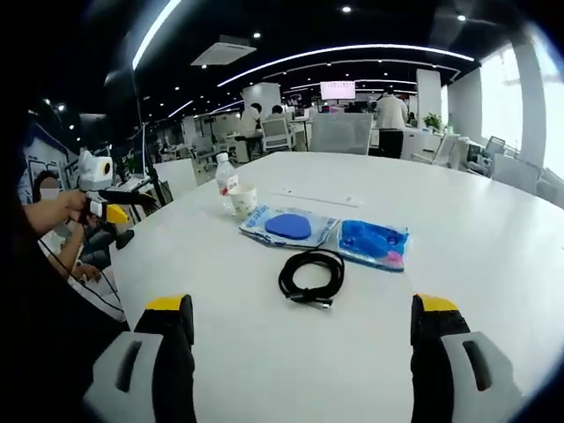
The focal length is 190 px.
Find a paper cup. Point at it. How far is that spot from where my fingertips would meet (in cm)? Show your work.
Where the fingertips would meet: pixel (313, 291), depth: about 12.8 cm
Paper cup: pixel (243, 194), depth: about 45.3 cm
Forward = object depth - fingertip depth = 45.3 - 12.8 = 32.5 cm
Right of the fingertips: about -14.7 cm
Down from the fingertips: about -10.8 cm
Straight-line distance = sqrt(forward^2 + right^2 + down^2) = sqrt(32.5^2 + (-14.7)^2 + (-10.8)^2) = 37.3 cm
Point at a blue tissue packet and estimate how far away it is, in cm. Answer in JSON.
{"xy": [374, 246], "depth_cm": 31.4}
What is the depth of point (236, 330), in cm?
22.9
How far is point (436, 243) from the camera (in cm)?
33.2
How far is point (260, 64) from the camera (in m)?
3.60
